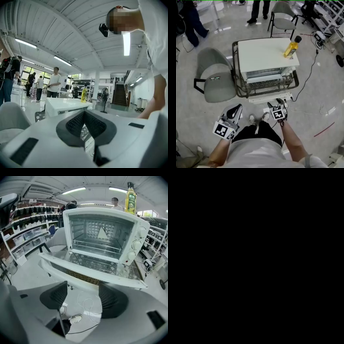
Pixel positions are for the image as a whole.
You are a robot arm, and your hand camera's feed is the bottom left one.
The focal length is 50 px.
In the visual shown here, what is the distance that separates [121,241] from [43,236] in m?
2.889

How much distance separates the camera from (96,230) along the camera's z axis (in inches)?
15.94

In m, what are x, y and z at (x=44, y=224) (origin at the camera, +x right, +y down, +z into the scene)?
(-1.959, -1.755, 1.682)

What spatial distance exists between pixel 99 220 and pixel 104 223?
0.047 m

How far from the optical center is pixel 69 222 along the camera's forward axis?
22.8cm

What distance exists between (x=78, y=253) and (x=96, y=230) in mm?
282

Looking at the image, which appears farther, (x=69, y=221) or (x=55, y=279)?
(x=55, y=279)

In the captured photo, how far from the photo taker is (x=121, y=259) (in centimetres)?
24.6

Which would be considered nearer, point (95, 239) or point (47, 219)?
point (95, 239)

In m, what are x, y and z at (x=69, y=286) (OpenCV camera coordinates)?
(-0.256, 0.470, 0.780)

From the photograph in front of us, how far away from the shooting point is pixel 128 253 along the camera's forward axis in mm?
201

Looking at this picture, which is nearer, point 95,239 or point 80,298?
point 95,239

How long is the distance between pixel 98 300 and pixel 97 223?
98.6 centimetres

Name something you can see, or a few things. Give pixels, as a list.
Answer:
- oven (92, 211)
- glass door (92, 271)

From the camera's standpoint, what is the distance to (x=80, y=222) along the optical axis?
325mm

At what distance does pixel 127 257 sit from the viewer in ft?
0.723

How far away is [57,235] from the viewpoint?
2.250 ft

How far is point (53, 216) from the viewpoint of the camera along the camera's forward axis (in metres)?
1.972
